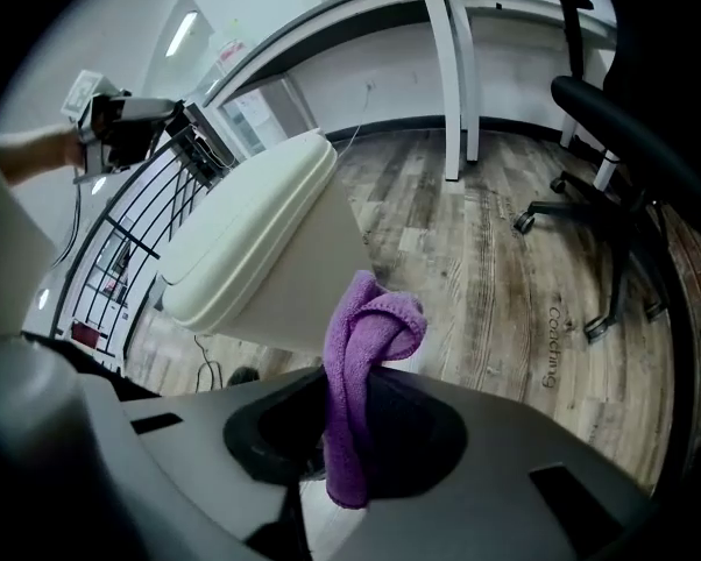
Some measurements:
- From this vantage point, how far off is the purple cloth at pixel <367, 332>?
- ~9.6 centimetres
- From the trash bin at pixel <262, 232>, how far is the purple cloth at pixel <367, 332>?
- ~10.5 centimetres
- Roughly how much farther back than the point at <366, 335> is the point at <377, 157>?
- ~82.5 centimetres
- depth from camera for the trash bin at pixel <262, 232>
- ~12.4 centimetres
